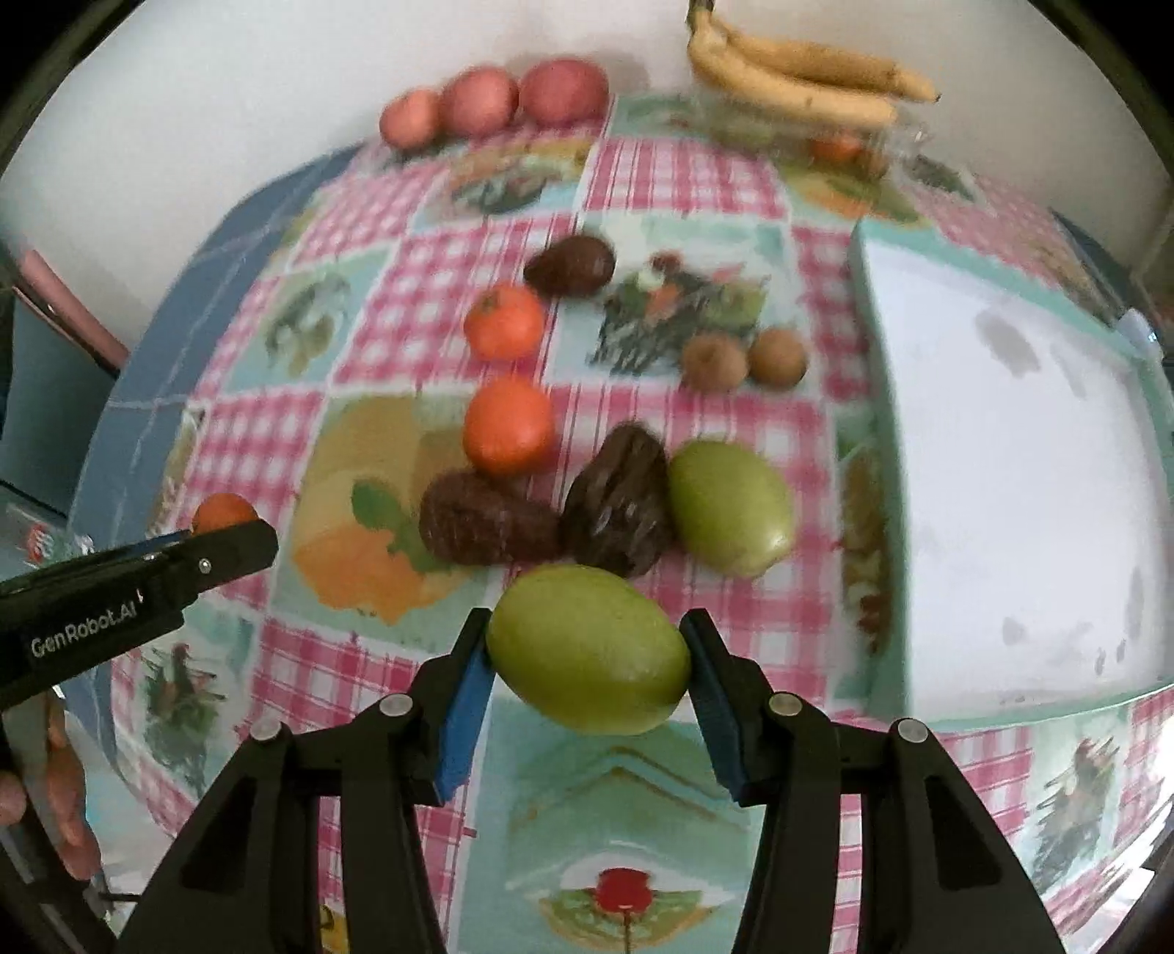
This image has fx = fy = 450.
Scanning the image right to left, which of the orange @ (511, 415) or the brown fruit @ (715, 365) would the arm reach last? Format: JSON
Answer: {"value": "the orange"}
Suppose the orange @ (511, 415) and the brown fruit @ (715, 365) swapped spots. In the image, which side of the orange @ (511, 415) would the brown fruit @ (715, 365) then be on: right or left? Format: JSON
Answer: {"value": "left"}
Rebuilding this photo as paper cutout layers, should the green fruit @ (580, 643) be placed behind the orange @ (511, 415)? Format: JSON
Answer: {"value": "no"}
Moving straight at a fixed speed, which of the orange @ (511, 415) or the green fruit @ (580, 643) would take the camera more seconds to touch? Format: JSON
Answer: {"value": "the orange"}
